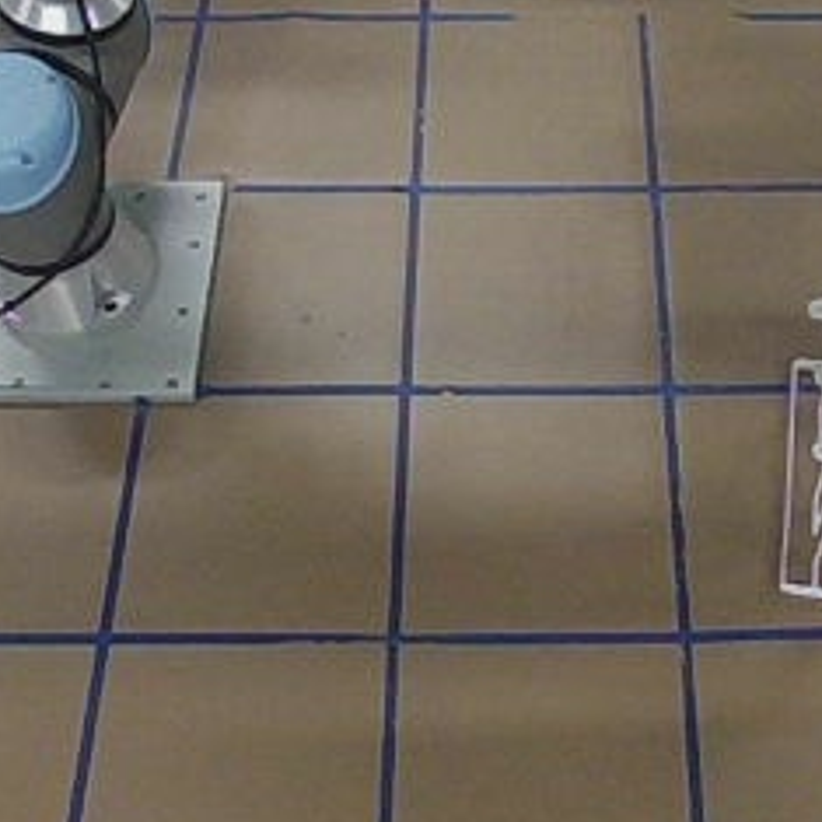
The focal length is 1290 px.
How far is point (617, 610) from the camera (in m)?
1.073
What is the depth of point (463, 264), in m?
1.252
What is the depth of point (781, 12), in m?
1.419
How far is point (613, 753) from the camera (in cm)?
101.3
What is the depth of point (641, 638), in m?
1.058
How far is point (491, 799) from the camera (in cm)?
99.6
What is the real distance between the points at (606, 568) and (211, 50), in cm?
73.7
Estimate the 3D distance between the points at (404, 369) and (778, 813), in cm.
50.9
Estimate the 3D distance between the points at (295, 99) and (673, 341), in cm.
48.9
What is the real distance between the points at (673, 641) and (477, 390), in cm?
29.6
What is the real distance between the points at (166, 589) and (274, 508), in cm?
11.3
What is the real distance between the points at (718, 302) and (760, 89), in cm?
28.9
